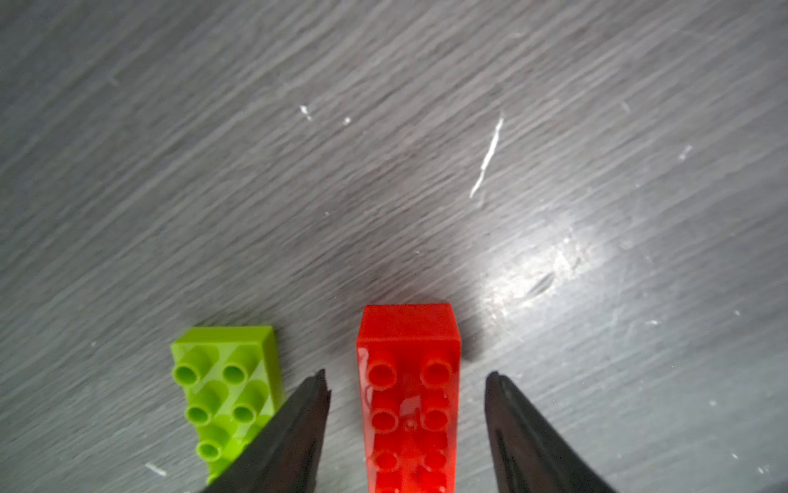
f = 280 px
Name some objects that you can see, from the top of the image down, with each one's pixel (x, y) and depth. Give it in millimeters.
1. red toy brick: [408, 355], 82 mm
2. green toy brick: [230, 378], 90 mm

